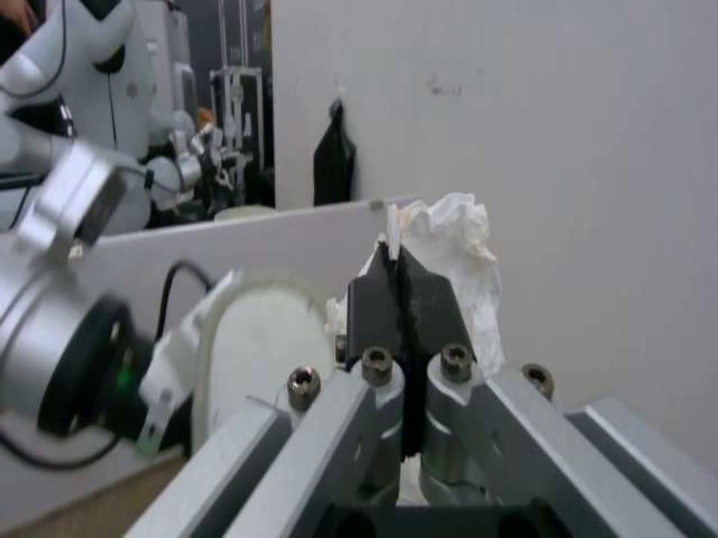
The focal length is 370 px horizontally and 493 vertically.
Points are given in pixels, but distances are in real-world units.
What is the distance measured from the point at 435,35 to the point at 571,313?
2.191 ft

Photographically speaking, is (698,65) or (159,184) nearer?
(698,65)

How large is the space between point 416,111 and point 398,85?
11.2cm

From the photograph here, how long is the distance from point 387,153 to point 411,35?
0.29 metres

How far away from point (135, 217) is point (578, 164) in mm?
1161

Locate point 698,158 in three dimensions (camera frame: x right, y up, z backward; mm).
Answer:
(563, 136, -601)

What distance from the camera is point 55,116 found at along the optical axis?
0.94 metres

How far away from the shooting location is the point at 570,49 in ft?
2.45

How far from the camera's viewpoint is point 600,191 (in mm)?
728

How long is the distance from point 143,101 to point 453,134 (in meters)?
0.94

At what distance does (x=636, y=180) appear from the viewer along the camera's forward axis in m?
0.67

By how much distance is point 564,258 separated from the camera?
802 millimetres

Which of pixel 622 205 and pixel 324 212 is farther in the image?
pixel 324 212

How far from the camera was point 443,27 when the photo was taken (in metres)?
1.01

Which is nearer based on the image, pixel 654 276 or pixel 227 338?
pixel 227 338

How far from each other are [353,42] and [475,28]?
575 millimetres

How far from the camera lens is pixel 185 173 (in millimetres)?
1115

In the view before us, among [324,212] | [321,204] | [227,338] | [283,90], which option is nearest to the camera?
[227,338]

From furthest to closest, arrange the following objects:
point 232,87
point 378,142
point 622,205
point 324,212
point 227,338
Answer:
point 232,87, point 378,142, point 324,212, point 622,205, point 227,338

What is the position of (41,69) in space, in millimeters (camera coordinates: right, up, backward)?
(-772, 365, -896)

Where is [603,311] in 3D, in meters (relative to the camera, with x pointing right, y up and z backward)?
(0.508, -0.068, -0.748)

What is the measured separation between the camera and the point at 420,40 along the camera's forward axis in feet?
3.58

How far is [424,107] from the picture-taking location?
1106 millimetres
